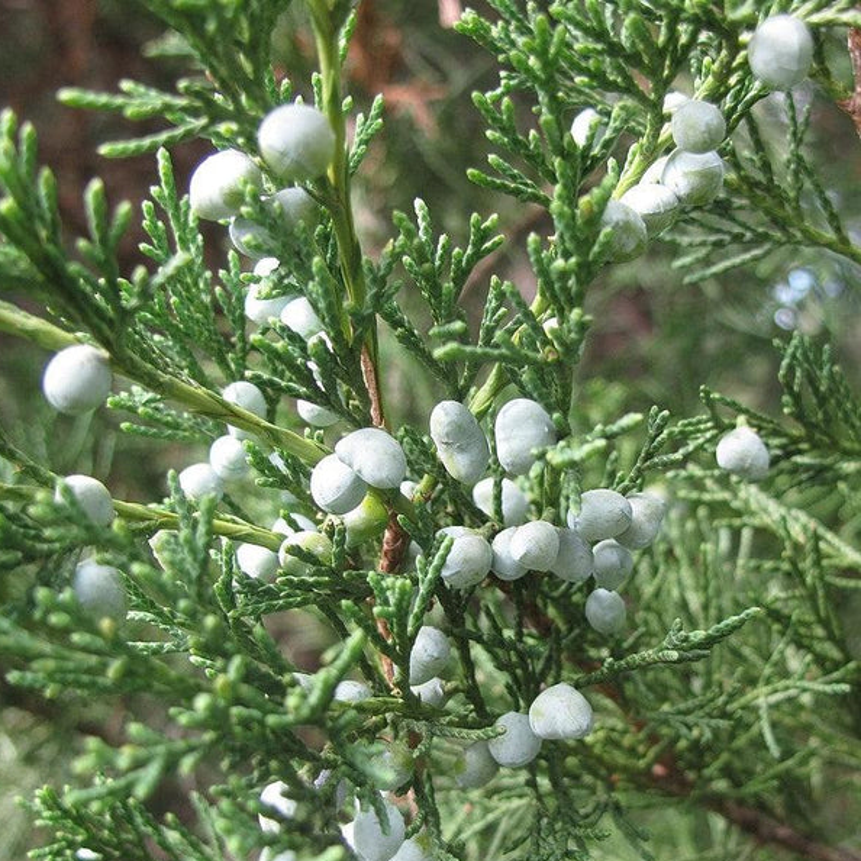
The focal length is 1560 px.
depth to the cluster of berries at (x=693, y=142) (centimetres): 11.5
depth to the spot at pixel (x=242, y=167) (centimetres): 11.5
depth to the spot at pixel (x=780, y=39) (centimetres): 11.1
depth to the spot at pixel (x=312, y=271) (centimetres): 11.4
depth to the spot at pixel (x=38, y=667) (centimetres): 10.2
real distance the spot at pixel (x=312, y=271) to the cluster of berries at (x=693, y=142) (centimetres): 3.0
